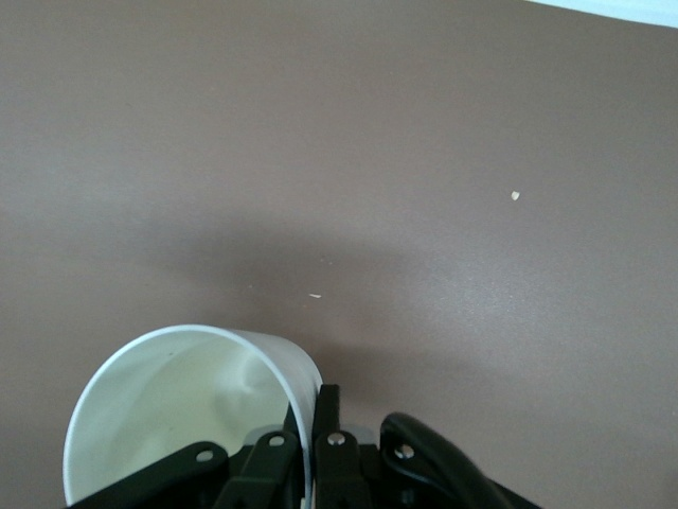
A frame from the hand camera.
camera range to the spot at (540, 312) ... 22.6 centimetres
distance from camera to the spot at (648, 160) ... 22.5 centimetres
distance between the spot at (647, 194) and the spot at (648, 160) ... 1.9 centimetres
depth reading for the spot at (647, 194) ... 22.4 centimetres
line length the spot at (420, 330) to the spot at (345, 205) ... 8.3 centimetres
the spot at (345, 205) z distance from camera ... 24.0 centimetres
